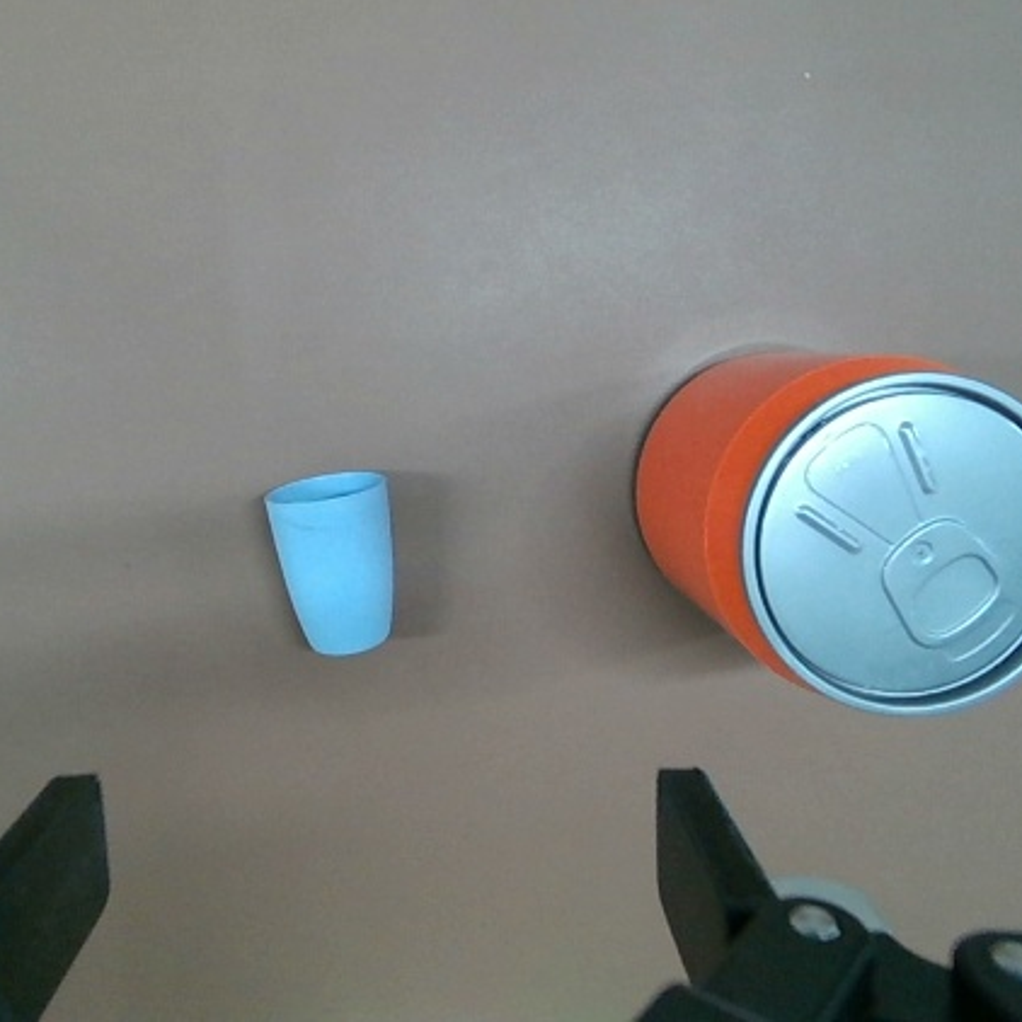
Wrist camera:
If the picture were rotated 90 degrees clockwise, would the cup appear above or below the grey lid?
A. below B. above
B
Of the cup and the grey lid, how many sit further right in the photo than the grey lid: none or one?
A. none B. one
A
